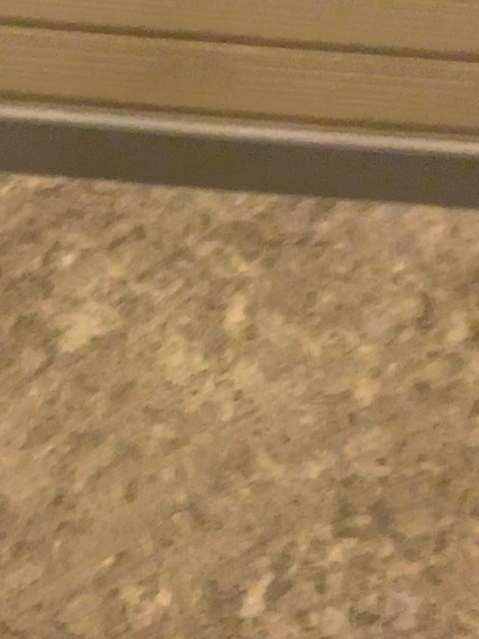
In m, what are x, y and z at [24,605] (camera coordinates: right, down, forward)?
(-0.52, 0.70, 1.98)

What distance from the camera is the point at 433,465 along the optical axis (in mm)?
2516

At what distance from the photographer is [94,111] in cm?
349

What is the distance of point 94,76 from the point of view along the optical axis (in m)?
3.42

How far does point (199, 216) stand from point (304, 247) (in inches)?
18.7

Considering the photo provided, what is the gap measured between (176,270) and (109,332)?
0.47m

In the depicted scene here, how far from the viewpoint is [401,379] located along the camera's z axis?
2828 millimetres

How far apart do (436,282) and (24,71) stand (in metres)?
1.90

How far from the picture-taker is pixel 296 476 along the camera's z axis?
2423 millimetres

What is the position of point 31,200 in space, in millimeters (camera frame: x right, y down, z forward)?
(-896, -514, 3540)

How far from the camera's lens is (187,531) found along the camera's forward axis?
2.22 metres

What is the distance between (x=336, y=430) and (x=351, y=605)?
2.08 feet

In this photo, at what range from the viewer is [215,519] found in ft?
7.43

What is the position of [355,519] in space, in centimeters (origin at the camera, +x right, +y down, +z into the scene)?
(32, 56, 232)

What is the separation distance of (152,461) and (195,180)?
1640mm

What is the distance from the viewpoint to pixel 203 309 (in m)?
3.04

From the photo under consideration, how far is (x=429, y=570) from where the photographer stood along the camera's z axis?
86.7 inches
